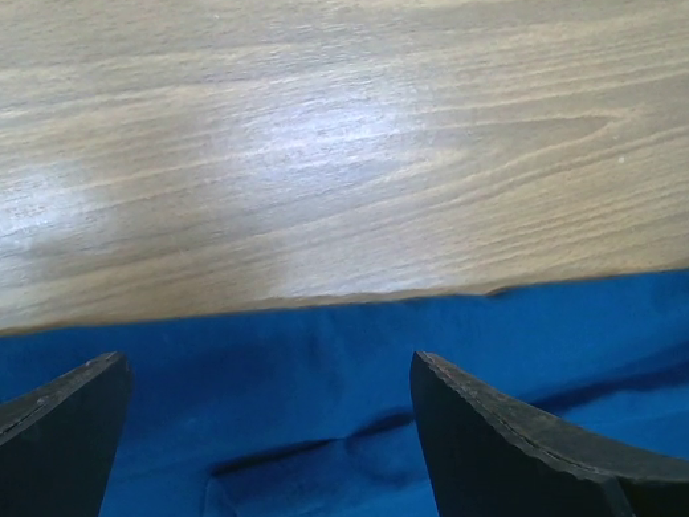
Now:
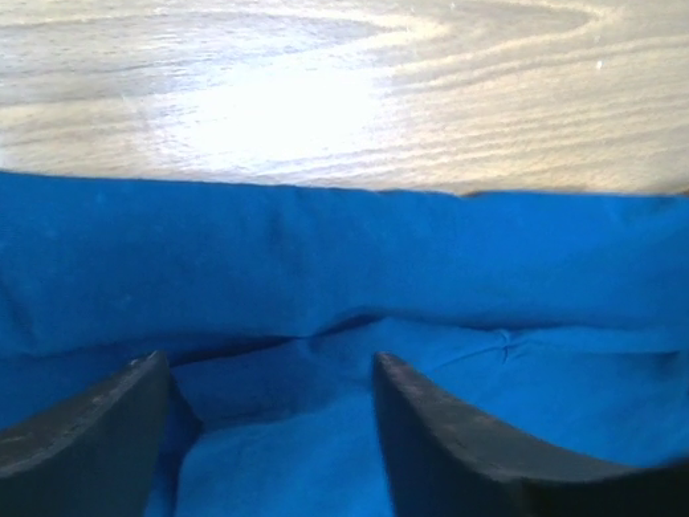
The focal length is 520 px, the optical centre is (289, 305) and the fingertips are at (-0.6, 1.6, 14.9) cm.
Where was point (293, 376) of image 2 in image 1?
[333, 474]
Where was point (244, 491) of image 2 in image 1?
out of view
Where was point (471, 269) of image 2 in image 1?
[498, 368]
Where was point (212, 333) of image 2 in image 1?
[262, 445]
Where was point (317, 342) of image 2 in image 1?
[354, 443]
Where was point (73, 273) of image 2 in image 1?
[146, 404]
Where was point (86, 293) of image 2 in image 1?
[157, 420]
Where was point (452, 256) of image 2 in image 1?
[480, 353]
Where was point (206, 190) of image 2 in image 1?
[251, 319]
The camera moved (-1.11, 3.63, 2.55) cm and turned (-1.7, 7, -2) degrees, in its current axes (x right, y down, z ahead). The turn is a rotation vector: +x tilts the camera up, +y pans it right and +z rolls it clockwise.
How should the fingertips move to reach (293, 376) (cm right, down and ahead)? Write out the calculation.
Same point in image 1: (333, 474)
Lens distortion: small
Corrected for the turn = (333, 474) rotated by (1.7, -7, 2) degrees = (264, 457)
Disparity in y = 457 - 376 = 81 px
Pixels from centre = 457 - 305 = 152 px
Depth = (focal length * move down - pixels from centre * move ahead) / disparity = (520 * 3.63 - 152 * 2.55) / 81 = (1887.6 - 387.6) / 81 = 1500 / 81 = 18.5 cm
Right of the camera = (x - centre x) * depth / focal length = (293 - 289) * 18.5 / 520 = 0.1 cm
Down from the camera = (y - centre y) * depth / focal length = (376 - 305) * 18.5 / 520 = 2.5 cm
Offset = (right, down, depth) - fingertips = (0.1, 2.5, 18.5) - (-0.6, 1.6, 14.9) = (0.7, 0.9, 3.6) cm
Between the fingers? no
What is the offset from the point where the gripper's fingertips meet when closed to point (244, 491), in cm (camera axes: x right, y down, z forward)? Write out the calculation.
Same point in image 1: out of view, so can't triangulate
Depth by eye: about 17.8 cm
Right of the camera = (x - centre x) * depth / focal length = (244 - 289) * 17.8 / 520 = -1.5 cm
Down from the camera = (y - centre y) * depth / focal length = (491 - 305) * 17.8 / 520 = 6.4 cm
Offset = (right, down, depth) - fingertips = (-1.5, 6.4, 17.8) - (-0.6, 1.6, 14.9) = (-0.9, 4.8, 2.9) cm
Between the fingers? no
